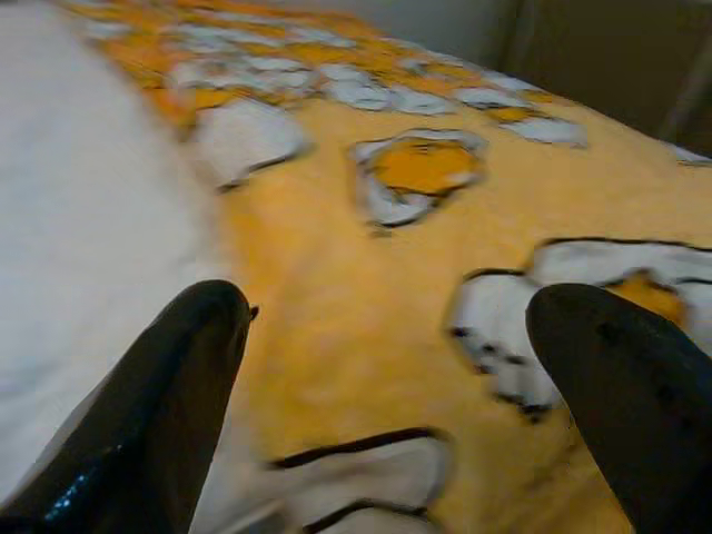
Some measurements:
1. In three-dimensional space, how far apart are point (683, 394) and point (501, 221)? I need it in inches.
It comes to 13.0 inches.
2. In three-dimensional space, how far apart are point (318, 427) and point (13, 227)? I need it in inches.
It comes to 9.6 inches.
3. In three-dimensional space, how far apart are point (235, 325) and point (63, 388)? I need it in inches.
It comes to 7.1 inches.
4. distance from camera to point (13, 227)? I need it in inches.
11.7 inches from the camera.
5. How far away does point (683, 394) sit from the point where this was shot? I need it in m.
Depth: 0.062 metres.
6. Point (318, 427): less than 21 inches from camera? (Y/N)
Y.
